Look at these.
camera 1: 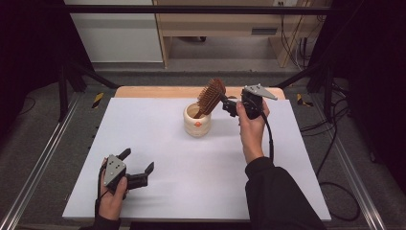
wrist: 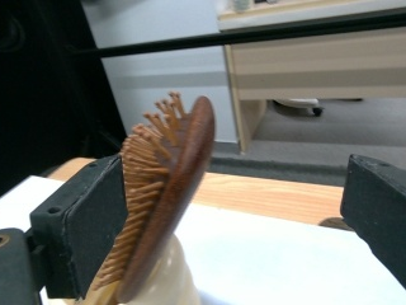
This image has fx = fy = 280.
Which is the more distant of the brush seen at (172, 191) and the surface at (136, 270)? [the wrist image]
It's the surface at (136, 270).
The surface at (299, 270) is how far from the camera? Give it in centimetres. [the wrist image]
Looks like 27.6 cm.
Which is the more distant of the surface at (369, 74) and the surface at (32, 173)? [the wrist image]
My answer is the surface at (32, 173).
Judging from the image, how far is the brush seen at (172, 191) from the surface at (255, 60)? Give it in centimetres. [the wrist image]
That's roughly 126.9 cm.
